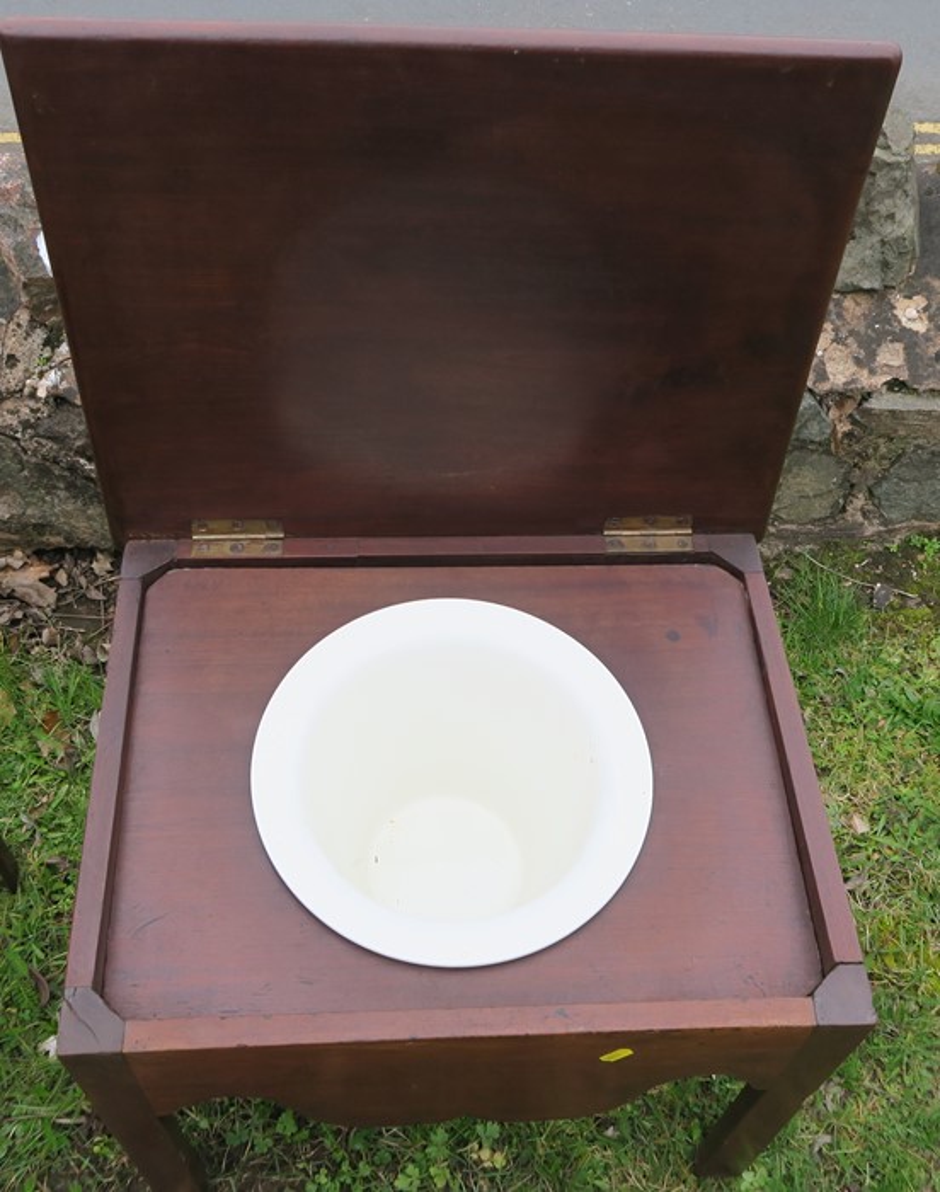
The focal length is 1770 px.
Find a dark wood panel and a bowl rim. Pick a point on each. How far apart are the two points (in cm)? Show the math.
Dark wood panel: at (298, 968), depth: about 113.1 cm
Bowl rim: at (441, 934), depth: about 113.5 cm
Difference in the image plane: about 9.4 cm
Depth difference = 113.5 - 113.1 = 0.4 cm
Distance = sqrt(difference in the image plane^2 + depth difference^2) = sqrt(9.4^2 + 0.4^2) = 9.4 cm
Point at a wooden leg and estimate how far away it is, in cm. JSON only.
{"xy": [772, 1104], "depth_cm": 123.2}
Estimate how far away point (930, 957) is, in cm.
155.1
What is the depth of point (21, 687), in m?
1.654
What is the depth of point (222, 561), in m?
1.295
